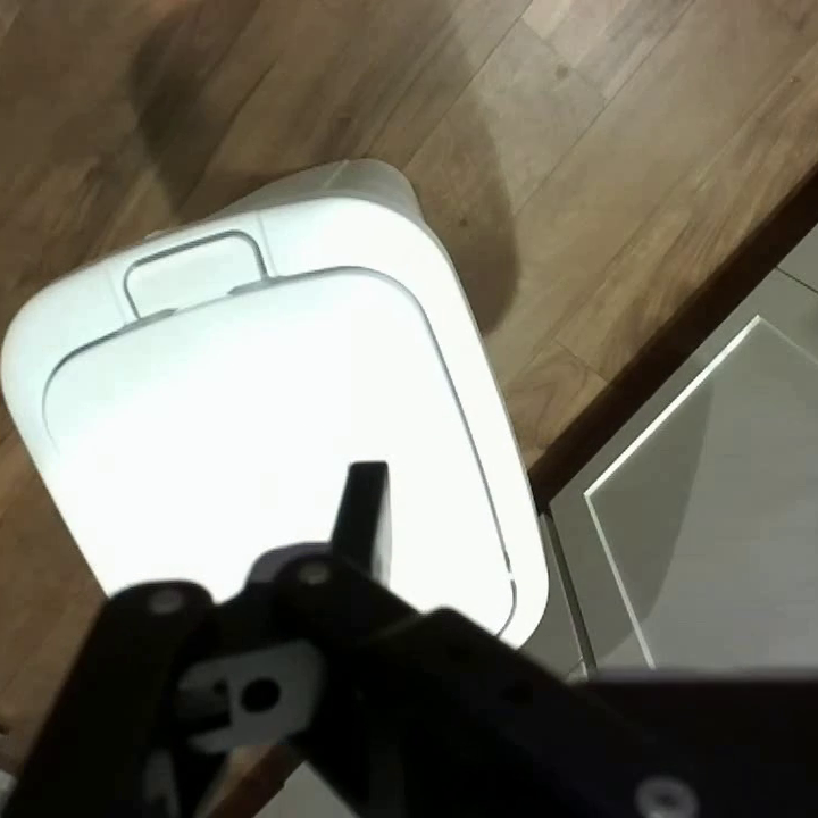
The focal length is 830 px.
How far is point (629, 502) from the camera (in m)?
0.967
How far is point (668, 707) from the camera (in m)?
0.091
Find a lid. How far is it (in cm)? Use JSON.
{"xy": [219, 410], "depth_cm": 54.7}
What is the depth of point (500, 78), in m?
1.030
